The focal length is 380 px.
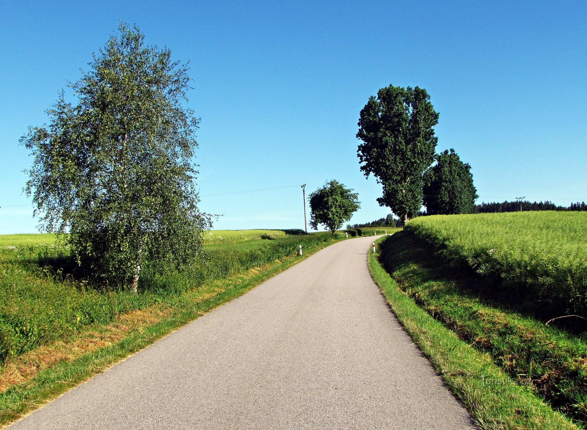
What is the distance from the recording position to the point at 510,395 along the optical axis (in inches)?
182

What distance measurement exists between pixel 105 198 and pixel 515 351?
11.5m

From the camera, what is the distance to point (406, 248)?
2441cm

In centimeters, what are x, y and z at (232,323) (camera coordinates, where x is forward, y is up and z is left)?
(905, -261, 146)

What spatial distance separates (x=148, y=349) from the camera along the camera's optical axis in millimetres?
7184

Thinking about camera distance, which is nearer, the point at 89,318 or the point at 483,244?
the point at 89,318

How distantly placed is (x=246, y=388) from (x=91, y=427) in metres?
1.80

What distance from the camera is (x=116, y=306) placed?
9984 millimetres

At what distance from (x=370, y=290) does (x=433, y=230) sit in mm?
8365

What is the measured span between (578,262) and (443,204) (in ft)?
231

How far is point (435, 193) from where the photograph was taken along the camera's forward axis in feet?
250

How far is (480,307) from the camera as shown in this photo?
9031mm

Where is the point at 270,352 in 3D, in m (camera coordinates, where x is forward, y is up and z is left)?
(6.56, -2.40, 0.40)

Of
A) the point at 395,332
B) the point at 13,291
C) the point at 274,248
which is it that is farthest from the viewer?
the point at 274,248

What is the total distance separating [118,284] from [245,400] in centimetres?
936

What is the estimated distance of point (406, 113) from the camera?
46.0 meters

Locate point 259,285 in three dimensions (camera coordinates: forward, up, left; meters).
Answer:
(16.03, -3.01, 1.47)

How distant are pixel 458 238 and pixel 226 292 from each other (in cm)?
946

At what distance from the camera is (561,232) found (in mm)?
17359

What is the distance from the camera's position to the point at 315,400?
4.54 meters

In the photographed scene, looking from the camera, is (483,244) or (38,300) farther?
(483,244)

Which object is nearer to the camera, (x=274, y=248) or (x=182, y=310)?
(x=182, y=310)

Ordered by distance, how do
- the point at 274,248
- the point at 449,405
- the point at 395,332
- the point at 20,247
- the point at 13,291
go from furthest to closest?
the point at 274,248 → the point at 20,247 → the point at 13,291 → the point at 395,332 → the point at 449,405
